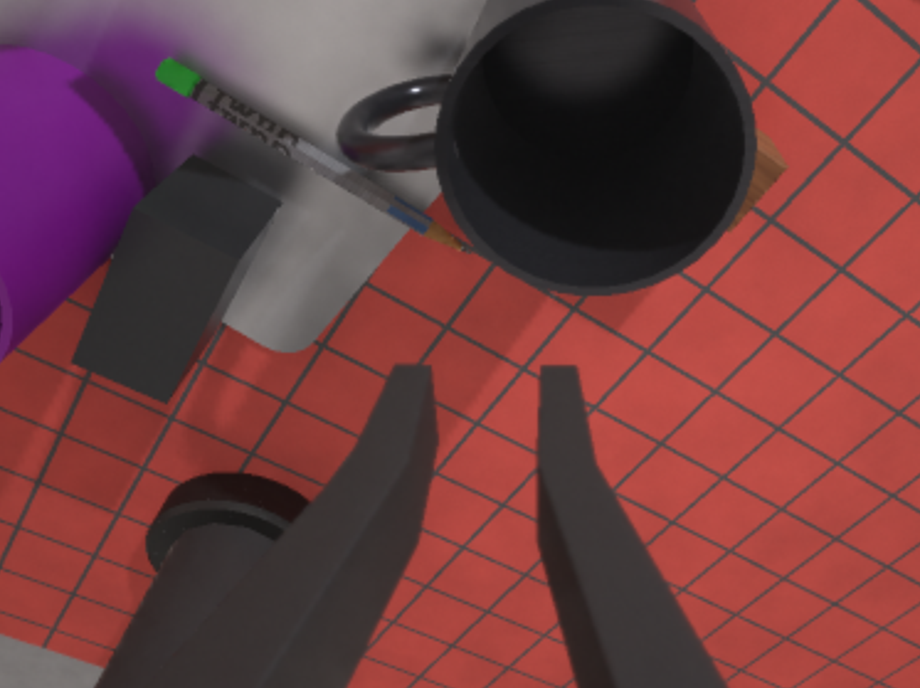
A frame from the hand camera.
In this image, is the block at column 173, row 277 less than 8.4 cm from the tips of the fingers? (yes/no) No
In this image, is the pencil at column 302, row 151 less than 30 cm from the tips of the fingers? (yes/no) Yes
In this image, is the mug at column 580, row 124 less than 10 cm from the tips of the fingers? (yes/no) No
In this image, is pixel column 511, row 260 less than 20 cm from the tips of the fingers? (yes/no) Yes
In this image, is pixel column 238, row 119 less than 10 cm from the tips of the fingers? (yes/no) No
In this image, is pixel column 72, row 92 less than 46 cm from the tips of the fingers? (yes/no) Yes
